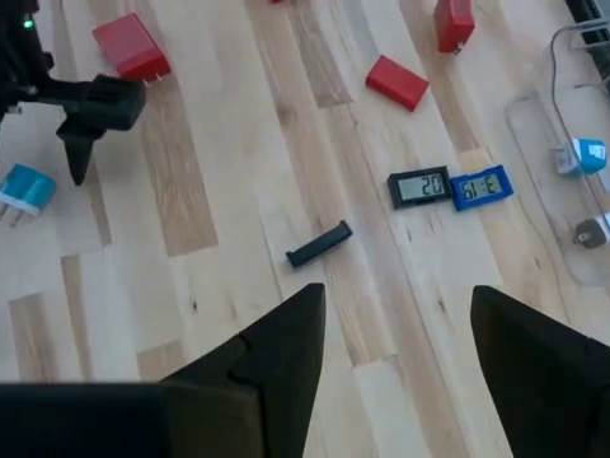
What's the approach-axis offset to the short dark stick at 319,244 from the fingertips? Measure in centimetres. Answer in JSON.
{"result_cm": 24.7}
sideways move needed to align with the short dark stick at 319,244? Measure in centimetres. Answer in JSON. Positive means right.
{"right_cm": -4.9}
